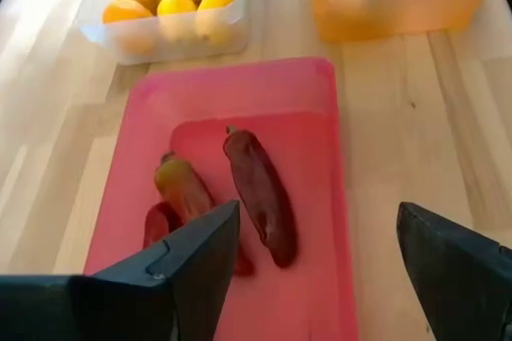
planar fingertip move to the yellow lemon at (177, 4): left 135 millimeters, then up 101 millimeters
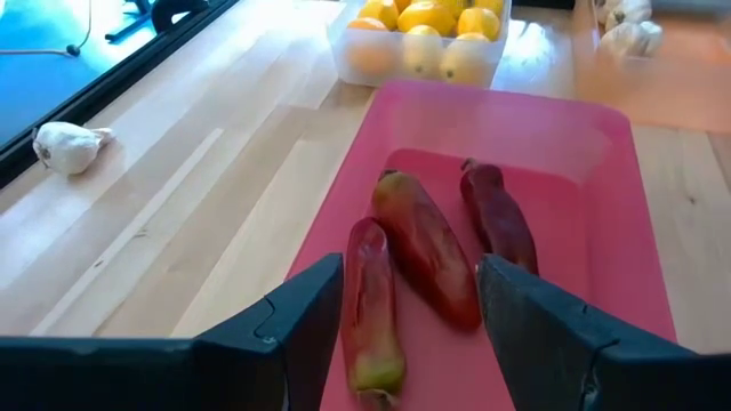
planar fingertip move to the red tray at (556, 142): right 145 millimeters, then up 4 millimeters
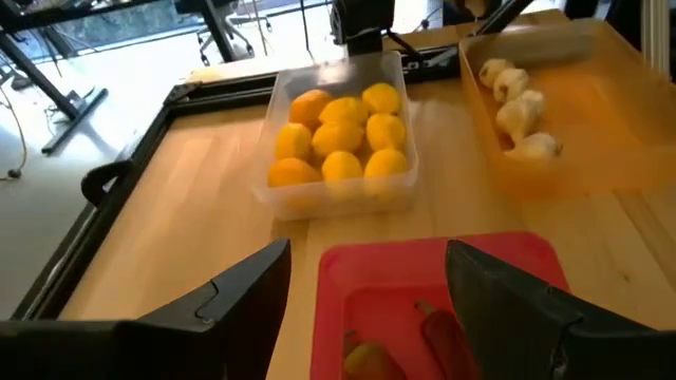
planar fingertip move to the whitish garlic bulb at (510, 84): right 210 millimeters, then up 37 millimeters
